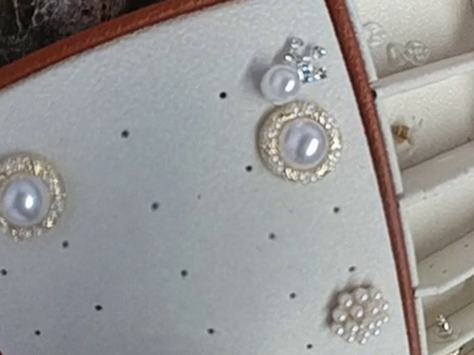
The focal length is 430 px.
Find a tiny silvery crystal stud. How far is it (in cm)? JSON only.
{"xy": [284, 79], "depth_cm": 7.5}
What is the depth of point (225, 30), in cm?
7.2
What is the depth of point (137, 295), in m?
0.08
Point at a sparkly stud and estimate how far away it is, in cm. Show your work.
Location: (300, 141)
Opposite edges: (300, 102), (300, 182)
Apparent span = 182 - 102 = 80 px
True span: about 1.5 cm
Distance = focal length * true span / apparent span = 430 * 1.5 / 80 = 8.1 cm
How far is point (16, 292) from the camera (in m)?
0.08
